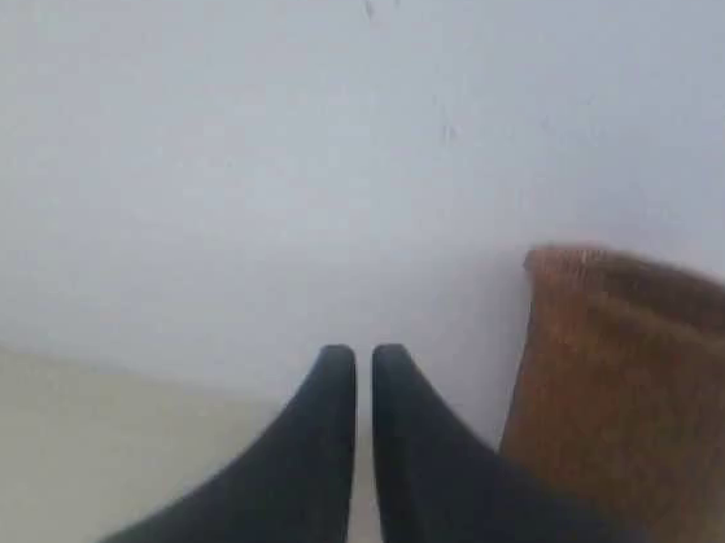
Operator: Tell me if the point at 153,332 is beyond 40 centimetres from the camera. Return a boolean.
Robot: true
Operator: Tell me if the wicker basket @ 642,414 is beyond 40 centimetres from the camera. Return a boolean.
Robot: true
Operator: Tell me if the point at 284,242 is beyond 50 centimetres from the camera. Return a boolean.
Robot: true
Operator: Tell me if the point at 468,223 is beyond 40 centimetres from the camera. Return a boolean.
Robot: true
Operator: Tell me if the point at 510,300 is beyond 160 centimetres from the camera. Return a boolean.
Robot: false
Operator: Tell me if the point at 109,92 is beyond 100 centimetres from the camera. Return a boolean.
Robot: false
